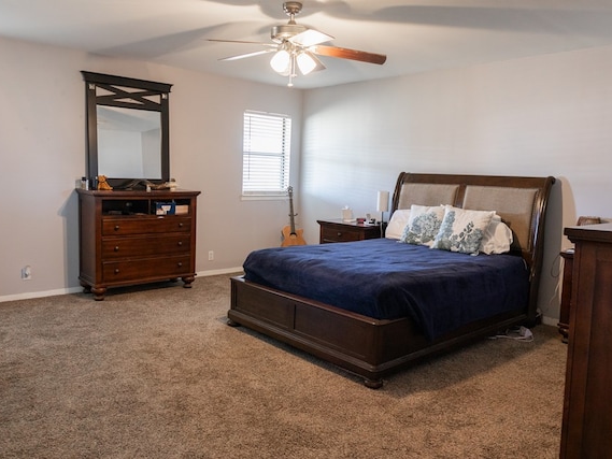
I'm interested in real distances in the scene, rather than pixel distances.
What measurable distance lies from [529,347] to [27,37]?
4.95 m

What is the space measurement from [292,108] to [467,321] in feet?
13.6

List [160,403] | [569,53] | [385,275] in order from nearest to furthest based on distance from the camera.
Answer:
1. [160,403]
2. [385,275]
3. [569,53]

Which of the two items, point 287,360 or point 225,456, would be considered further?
point 287,360

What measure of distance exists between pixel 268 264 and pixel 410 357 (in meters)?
1.28

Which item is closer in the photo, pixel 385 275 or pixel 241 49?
pixel 385 275

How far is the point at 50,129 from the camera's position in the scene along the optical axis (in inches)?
193

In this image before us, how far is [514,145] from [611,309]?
3752 mm

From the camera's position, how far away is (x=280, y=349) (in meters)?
3.74

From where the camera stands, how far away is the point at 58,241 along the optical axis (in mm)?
5061

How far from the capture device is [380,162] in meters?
6.05

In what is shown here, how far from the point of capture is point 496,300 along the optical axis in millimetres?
3970

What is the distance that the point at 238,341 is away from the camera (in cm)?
388

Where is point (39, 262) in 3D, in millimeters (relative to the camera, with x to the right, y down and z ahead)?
(-2581, 323, 4944)

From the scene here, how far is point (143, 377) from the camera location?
3153 millimetres

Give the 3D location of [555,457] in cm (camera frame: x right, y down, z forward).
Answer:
(116, 106, 244)

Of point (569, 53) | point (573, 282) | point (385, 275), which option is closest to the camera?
point (573, 282)

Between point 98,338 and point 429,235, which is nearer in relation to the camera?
point 98,338

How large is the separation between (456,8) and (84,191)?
3.64 metres

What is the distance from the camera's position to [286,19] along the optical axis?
3.80 meters

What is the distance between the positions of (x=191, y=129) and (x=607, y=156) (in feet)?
13.6

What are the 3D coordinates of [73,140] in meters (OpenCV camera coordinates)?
(-2.30, -0.88, 5.06)

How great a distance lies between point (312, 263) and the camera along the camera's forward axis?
376cm
